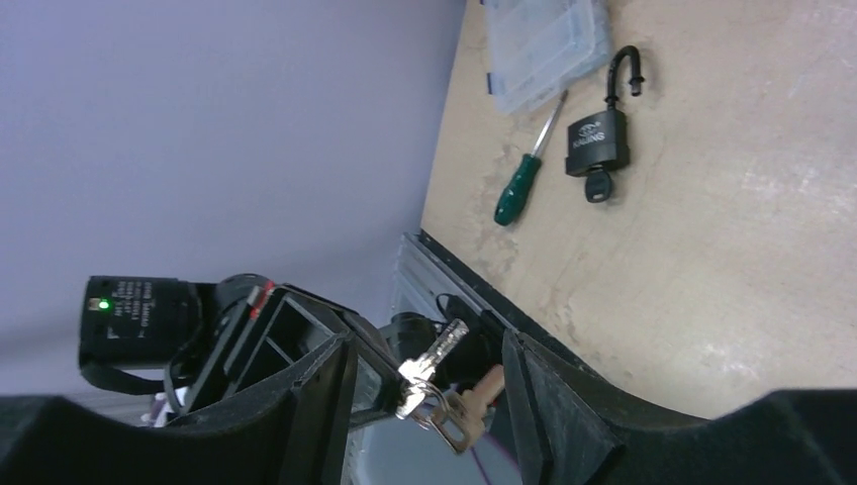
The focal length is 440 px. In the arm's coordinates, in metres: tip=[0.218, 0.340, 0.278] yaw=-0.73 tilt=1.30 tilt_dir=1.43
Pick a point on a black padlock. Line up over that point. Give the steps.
Black padlock: at (599, 152)
Spot straight below the gripper: (813, 313)
Gap right in the image ~ -0.131 m
Gap up in the image ~ 0.138 m
Image right, in the arm's axes = (cos(yaw), sin(yaw)) = (cos(-0.73), sin(-0.73)) = (0.745, -0.667)
Image up, in the arm's axes = (-sin(yaw), cos(yaw)) = (0.667, 0.745)
Move = gap right * image right + gap up * image up = -0.131 * (0.745, -0.667) + 0.138 * (0.667, 0.745) = (-0.006, 0.190) m
Target = tip + move = (0.218, 0.340) + (-0.006, 0.190) = (0.212, 0.530) m
Distance to move = sqrt((-0.006)**2 + 0.190**2) = 0.190 m
Lined up already (within 0.02 m)? 0.190 >= 0.02, so no
